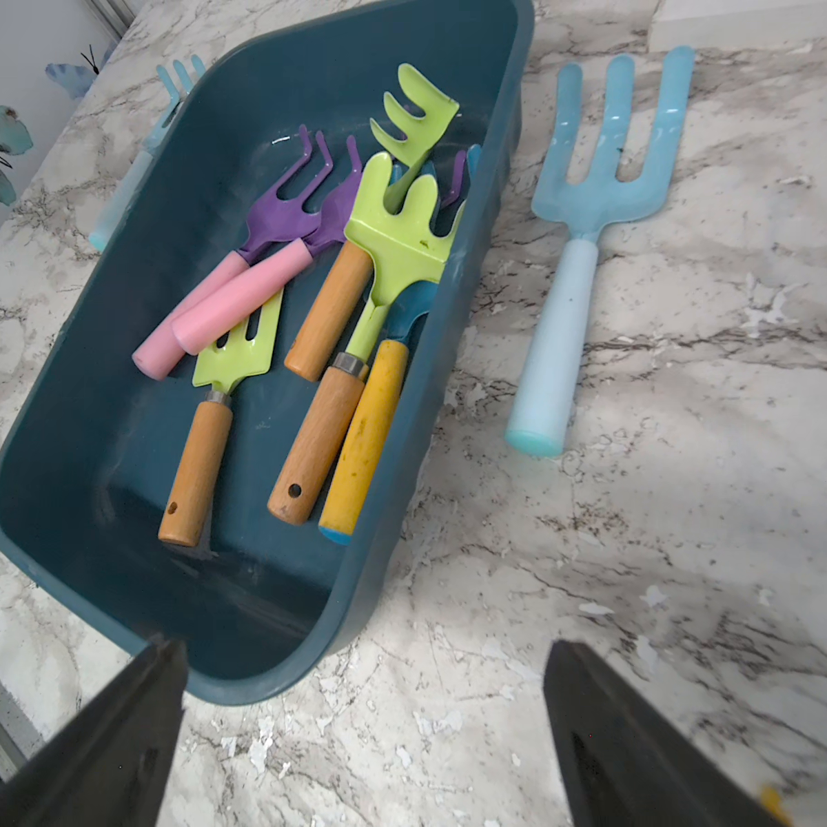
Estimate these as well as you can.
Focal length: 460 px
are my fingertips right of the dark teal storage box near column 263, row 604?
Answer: Yes
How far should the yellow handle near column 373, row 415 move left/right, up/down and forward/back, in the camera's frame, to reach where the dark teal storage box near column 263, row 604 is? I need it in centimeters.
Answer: 5.7 left, then 9.1 down, then 0.9 forward
